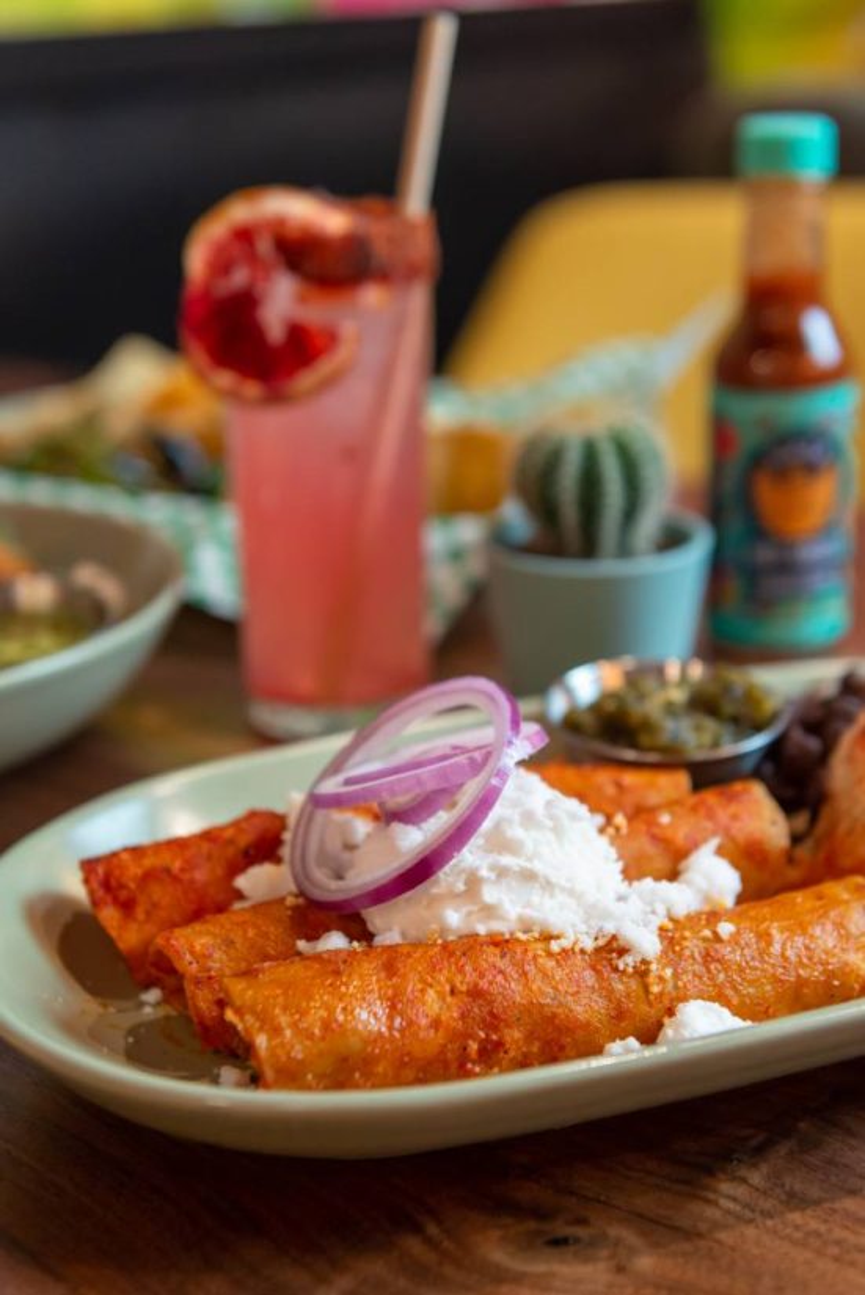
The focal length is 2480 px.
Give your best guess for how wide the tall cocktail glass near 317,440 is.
About 5.5 cm

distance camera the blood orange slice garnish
About 66.8 cm

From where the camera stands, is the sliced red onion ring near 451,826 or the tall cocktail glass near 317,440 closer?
The sliced red onion ring

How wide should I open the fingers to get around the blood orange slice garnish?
About 6.9 cm

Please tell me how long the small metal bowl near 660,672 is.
About 5.9 cm

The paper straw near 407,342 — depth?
About 69.3 cm

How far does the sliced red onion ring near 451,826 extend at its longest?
About 6.2 cm

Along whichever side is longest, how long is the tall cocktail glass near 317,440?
About 15.1 cm

